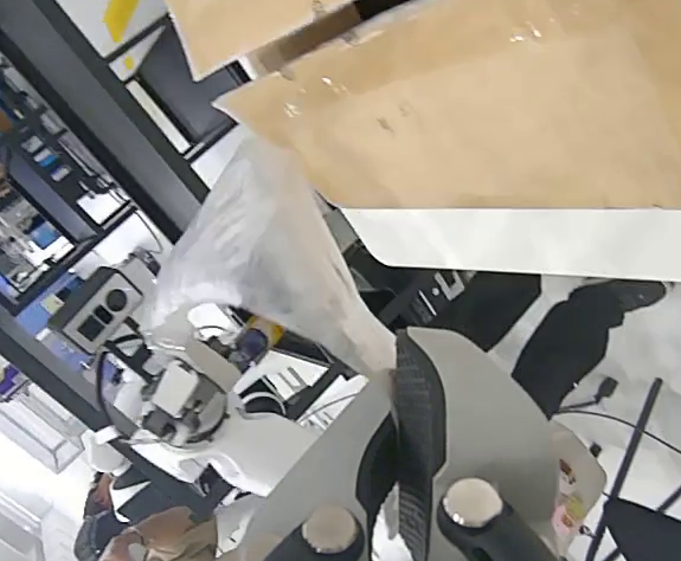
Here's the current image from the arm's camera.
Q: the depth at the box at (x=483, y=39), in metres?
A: Approx. 0.226 metres.
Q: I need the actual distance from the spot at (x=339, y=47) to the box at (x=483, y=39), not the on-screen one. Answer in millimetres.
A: Approx. 92 millimetres.
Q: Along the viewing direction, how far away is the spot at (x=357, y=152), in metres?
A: Approx. 0.383 metres.
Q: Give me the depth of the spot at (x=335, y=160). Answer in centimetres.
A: Approx. 41.3 centimetres.
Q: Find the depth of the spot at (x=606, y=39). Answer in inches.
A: Approx. 7.4 inches.
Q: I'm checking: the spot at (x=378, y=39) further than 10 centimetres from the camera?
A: Yes.
